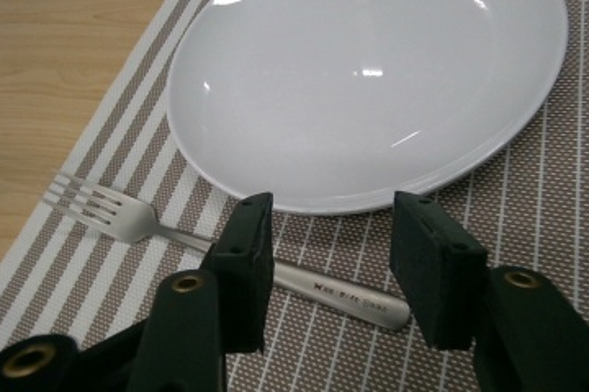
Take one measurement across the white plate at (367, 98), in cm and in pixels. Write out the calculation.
Physical span ≈ 17.5 cm
Edges: (169, 106), (539, 106)
Span in pixels = 539 − 169 = 370 px
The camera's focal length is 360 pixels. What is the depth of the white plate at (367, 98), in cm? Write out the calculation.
Distance = focal length × physical span ÷ span in pixels = 360 × 17.5 ÷ 370 = 17.0 cm
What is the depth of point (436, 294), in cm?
7.3
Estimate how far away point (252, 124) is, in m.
0.193
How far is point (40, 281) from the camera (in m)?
0.191
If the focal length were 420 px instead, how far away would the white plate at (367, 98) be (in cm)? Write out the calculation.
Distance = focal length × physical span ÷ span in pixels = 420 × 17.5 ÷ 370 = 19.9 cm
